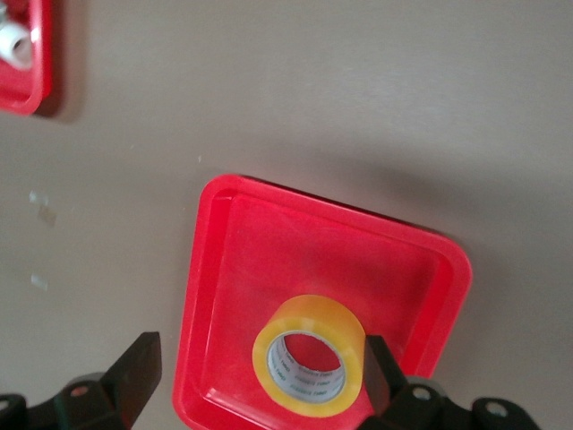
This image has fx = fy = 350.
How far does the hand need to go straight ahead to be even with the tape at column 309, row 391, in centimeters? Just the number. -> 18.3
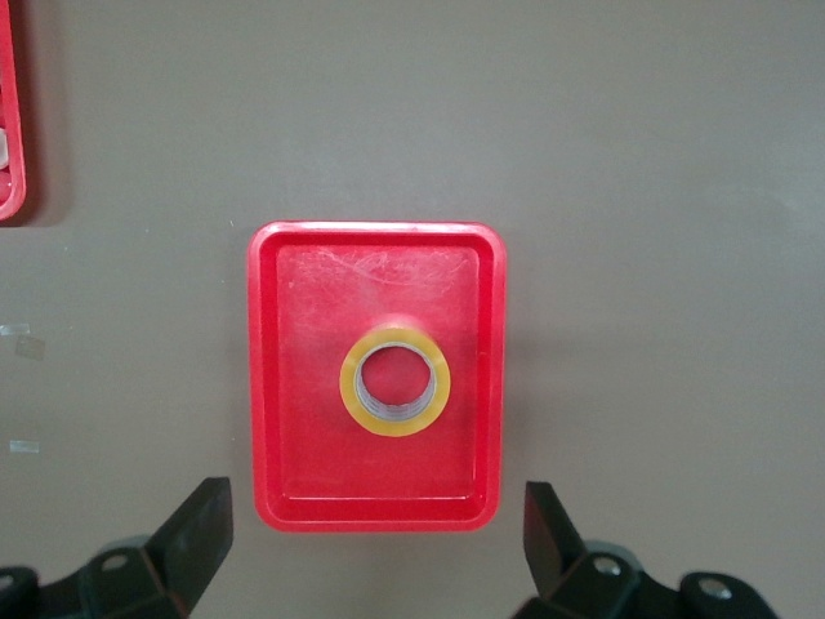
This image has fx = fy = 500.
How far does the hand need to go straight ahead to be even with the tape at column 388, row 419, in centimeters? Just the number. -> 33.6
